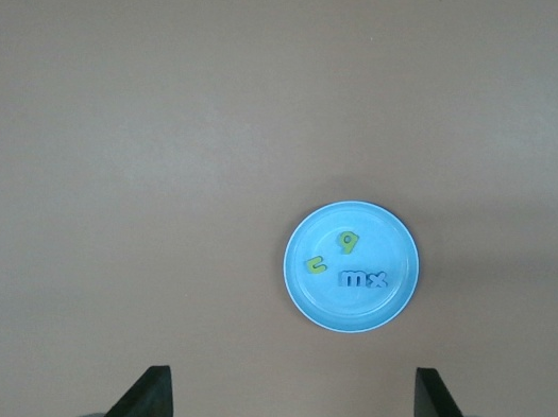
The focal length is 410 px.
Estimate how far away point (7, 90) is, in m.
0.606
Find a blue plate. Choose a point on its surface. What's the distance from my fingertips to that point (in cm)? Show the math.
Where the fingertips would meet: pixel (293, 391), depth ≈ 16.4 cm
Blue plate: pixel (352, 260), depth ≈ 63.0 cm
Forward = object depth - fingertip depth = 63.0 - 16.4 = 46.6 cm
Right of the fingertips ≈ 6.1 cm
Down from the fingertips ≈ -2.5 cm
Total distance = sqrt(forward^2 + right^2 + down^2) = sqrt(46.6^2 + 6.1^2 + (-2.5)^2) = 47.1 cm
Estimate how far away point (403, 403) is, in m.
0.666
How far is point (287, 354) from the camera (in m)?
0.658
